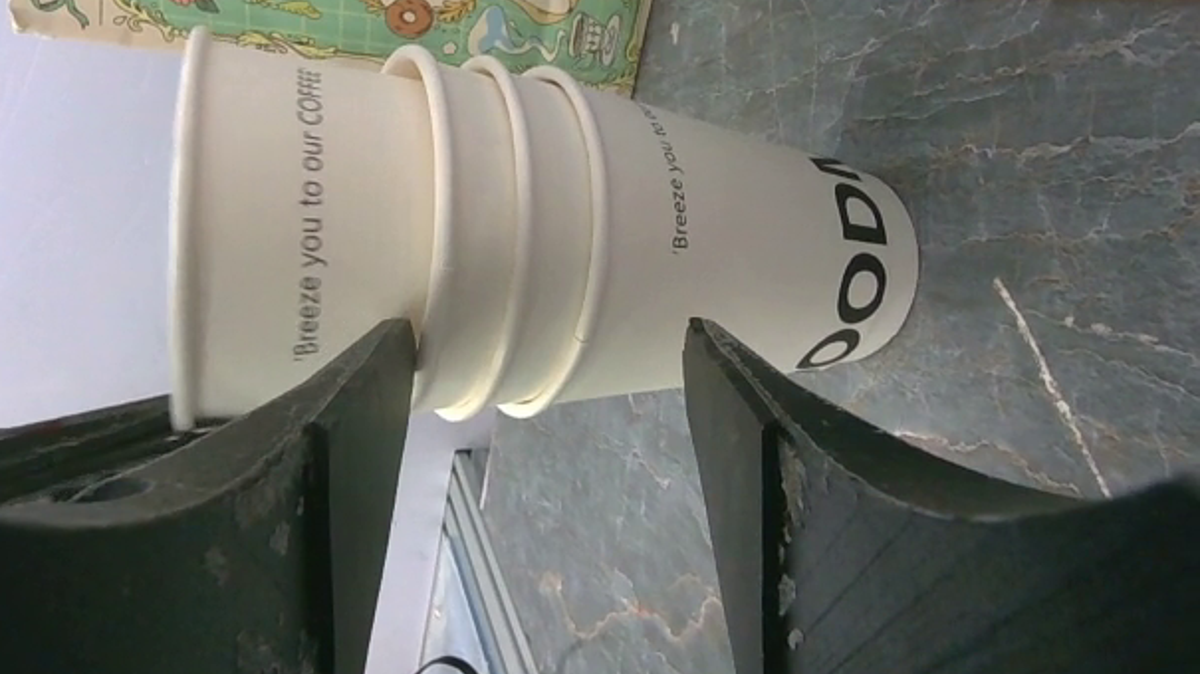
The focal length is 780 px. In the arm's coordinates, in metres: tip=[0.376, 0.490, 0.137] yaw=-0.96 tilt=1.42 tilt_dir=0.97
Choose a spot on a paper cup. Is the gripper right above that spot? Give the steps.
Paper cup: pixel (302, 159)
Spot straight below the gripper: (995, 362)
Offset right in the picture ≈ 0.000 m
Offset up in the picture ≈ 0.029 m
Picture right, in the arm's axes = (cos(yaw), sin(yaw)) = (cos(-0.96), sin(-0.96)) = (0.574, -0.819)
Picture up, in the arm's axes = (-sin(yaw), cos(yaw)) = (0.819, 0.574)
Move = offset right × picture right + offset up × picture up = 0.000 × (0.574, -0.819) + 0.029 × (0.819, 0.574) = (0.024, 0.017) m
Goal = tip + move = (0.376, 0.490) + (0.024, 0.017) = (0.400, 0.507) m
Length of the move = √(0.024² + 0.017²) = 0.029 m
Lined up (within 0.02 m)? 0.029 ≥ 0.02, so no
